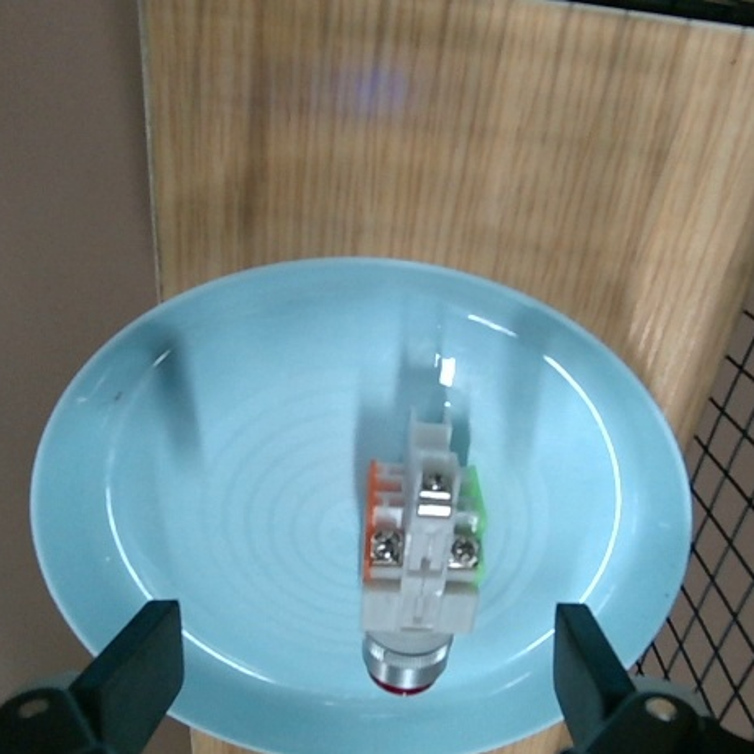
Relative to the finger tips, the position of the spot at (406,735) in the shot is lower.
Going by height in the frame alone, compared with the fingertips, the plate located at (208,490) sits higher.
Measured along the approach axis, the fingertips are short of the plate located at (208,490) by 0.030 m.
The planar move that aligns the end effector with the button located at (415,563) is 0.012 m right and 0.023 m up.
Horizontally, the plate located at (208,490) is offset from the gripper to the left.
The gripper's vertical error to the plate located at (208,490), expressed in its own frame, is 0.032 m up.
